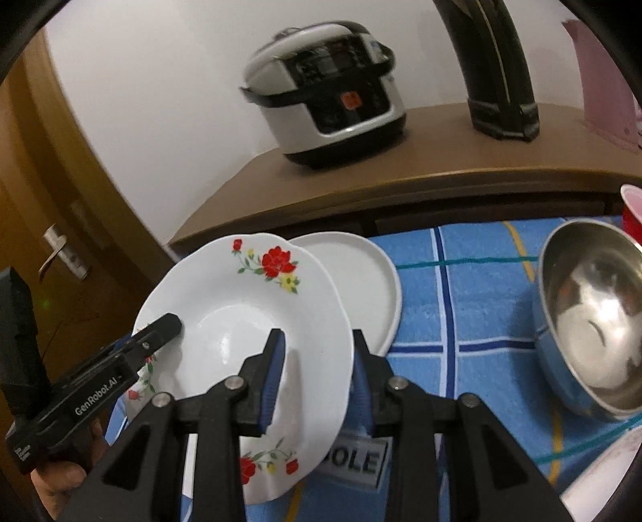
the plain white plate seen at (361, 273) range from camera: 21.0 centimeters.
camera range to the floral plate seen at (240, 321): 17.0 centimeters.
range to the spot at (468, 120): 29.1 centimeters.
